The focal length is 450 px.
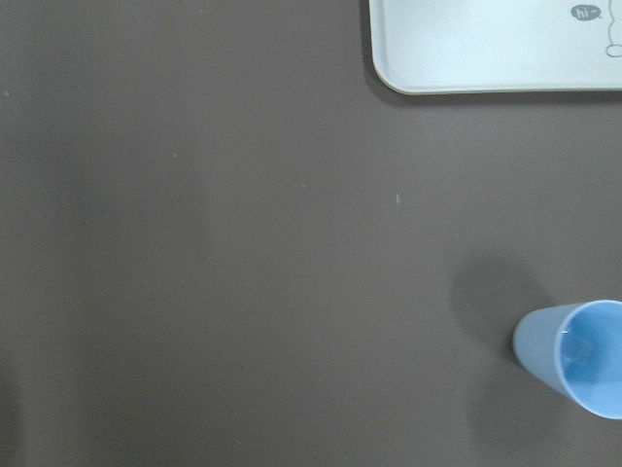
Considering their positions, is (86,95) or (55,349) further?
(86,95)

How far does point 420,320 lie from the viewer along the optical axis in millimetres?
378

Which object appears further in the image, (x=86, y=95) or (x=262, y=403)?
(x=86, y=95)

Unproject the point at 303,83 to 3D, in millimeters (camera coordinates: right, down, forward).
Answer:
(-7, -135, 399)

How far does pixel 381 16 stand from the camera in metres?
0.407

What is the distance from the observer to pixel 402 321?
1.238ft

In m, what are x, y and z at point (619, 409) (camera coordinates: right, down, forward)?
(0.208, 0.117, 0.303)

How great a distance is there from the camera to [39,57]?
0.395m

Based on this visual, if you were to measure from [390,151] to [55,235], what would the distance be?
0.292 m

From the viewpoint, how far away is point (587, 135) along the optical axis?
40.1 cm

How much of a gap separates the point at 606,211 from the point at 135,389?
427mm

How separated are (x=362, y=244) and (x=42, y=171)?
27.9cm

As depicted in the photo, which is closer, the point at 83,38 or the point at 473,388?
the point at 473,388

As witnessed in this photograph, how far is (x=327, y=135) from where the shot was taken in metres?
0.394

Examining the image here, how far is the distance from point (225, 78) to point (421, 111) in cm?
17.5

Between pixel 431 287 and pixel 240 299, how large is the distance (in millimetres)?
160

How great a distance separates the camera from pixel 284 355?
37.1 centimetres

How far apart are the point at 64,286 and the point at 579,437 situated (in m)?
0.442

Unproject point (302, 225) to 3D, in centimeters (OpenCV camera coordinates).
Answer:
(-0.7, -0.9, 38.5)

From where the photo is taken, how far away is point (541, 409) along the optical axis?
37.2cm

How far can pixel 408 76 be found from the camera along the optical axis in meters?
0.400
